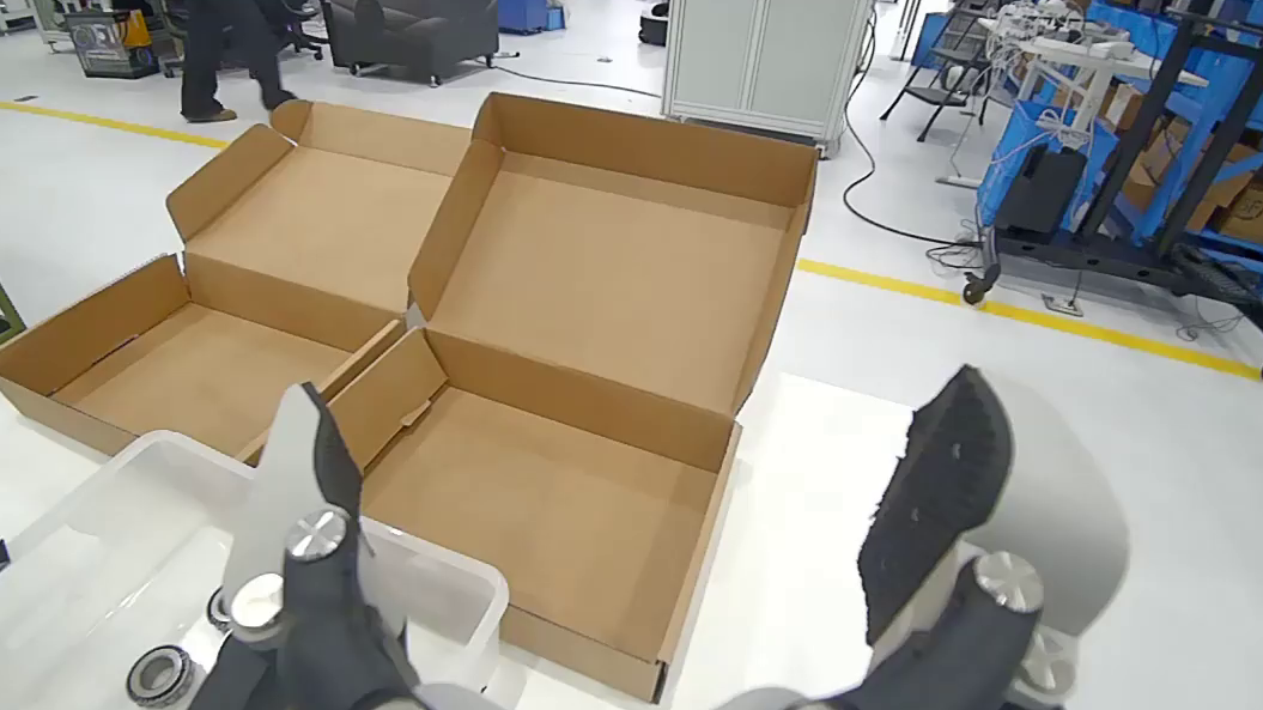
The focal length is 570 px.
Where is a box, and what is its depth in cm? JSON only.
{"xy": [600, 273], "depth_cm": 52.8}
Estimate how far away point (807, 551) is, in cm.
45.1
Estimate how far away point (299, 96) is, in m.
2.90
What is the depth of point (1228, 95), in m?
1.62
